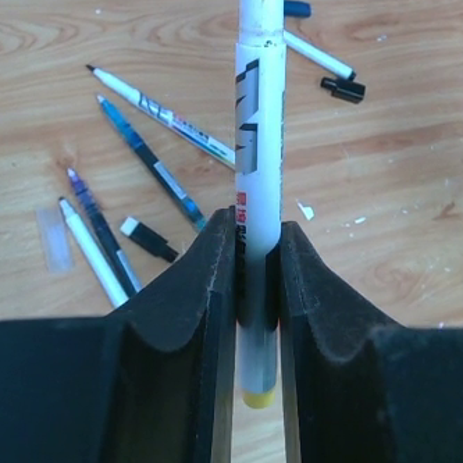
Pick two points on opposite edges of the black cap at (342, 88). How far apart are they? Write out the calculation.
True size ≈ 3.4 cm
Edge pixels: (321, 81), (363, 95)
Apparent size = sqrt((363 - 321)^2 + (95 - 81)^2) = 44 px
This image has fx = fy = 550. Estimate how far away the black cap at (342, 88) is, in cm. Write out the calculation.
Depth = focal length * true size / apparent size = 550 * 3.4 / 44 = 42.5 cm
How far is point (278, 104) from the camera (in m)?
0.109
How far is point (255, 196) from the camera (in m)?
0.114
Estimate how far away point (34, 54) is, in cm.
36.9
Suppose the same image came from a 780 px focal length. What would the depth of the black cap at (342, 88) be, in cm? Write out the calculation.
Depth = focal length * true size / apparent size = 780 * 3.4 / 44 = 60.3 cm
